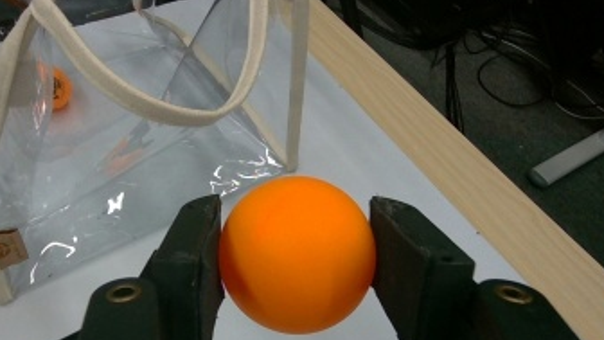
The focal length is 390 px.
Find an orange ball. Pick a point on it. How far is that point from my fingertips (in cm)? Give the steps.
Where the fingertips would meet: pixel (294, 227), depth ≈ 11.2 cm
Orange ball: pixel (297, 254), depth ≈ 8.0 cm
Ahead = object depth − fingertip depth = 8.0 − 11.2 = -3.2 cm
Right of the fingertips ≈ -0.2 cm
Down from the fingertips ≈ 0.4 cm
Distance = √(ahead² + right² + down²) = √((-3.2)² + (-0.2)² + 0.4²) = 3.2 cm
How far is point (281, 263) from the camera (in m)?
0.080
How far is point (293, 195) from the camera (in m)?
0.086
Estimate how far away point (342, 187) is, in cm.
34.7
